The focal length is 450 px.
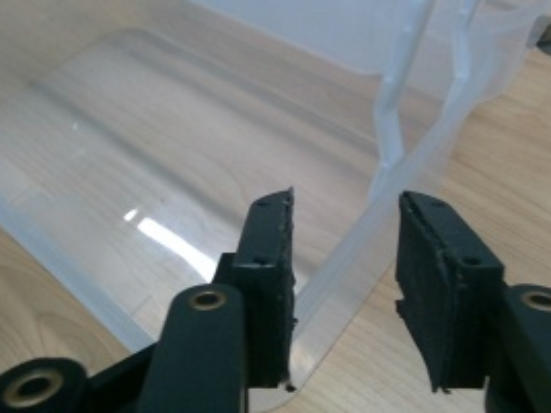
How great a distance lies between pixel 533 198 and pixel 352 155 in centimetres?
11.1

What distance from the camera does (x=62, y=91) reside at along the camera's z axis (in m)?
0.350

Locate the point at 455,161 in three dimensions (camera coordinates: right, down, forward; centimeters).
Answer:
(11.4, -2.9, 27.5)

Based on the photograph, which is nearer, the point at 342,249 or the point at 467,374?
the point at 467,374

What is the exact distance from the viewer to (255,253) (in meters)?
0.082

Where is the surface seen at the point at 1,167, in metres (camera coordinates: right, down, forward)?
(-0.182, -0.026, 0.310)

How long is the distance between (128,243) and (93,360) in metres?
0.066

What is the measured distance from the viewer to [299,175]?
0.280m

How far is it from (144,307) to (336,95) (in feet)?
0.625

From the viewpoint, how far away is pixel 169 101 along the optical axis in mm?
332

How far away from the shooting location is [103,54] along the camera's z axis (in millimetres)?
372

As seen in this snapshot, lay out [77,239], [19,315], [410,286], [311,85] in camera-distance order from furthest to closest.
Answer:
[311,85], [77,239], [19,315], [410,286]

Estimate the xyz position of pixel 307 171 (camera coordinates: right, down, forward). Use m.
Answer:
(0.021, -0.022, 0.281)

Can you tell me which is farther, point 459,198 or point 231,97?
point 231,97

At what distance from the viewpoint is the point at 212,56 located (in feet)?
1.173

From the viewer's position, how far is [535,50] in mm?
329

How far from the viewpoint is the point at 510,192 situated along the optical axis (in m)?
0.258

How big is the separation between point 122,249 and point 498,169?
0.757 feet

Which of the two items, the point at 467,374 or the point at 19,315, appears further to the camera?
the point at 19,315

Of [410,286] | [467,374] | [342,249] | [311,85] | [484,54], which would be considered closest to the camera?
[467,374]

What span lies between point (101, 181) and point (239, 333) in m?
0.255

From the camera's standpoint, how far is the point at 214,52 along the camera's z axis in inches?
14.16

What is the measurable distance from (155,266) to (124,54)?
202 millimetres
